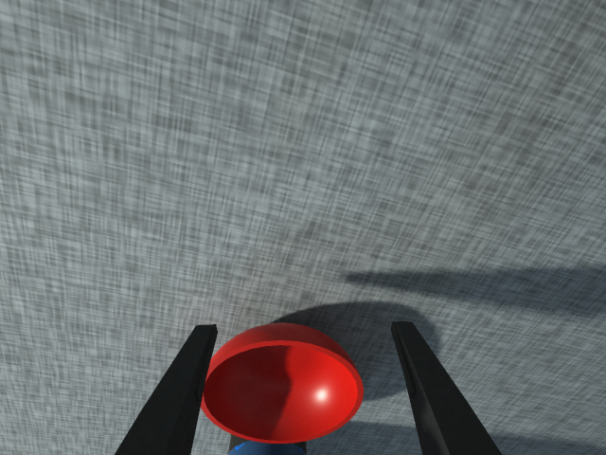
**Question:** i need the depth for point (466, 236)
**Answer:** Maybe 153 mm.

**Question:** I wonder if point (54, 33) is further away from the camera than the bowl at (281, 385). Yes or no?
**Answer:** no

**Question:** Can you estimate how far point (193, 153) is from point (466, 236)?
**Answer:** About 125 mm apart.

**Question:** Which one's further back, point (564, 371) or point (193, 153)?
**Answer:** Point (564, 371) is the farther one.

**Question:** Where along the depth axis is point (481, 47), counting from the camera?
**Answer:** 115 mm, roughly.

**Question:** Distance of point (68, 83) from the lens?
**Answer:** Maybe 117 mm.

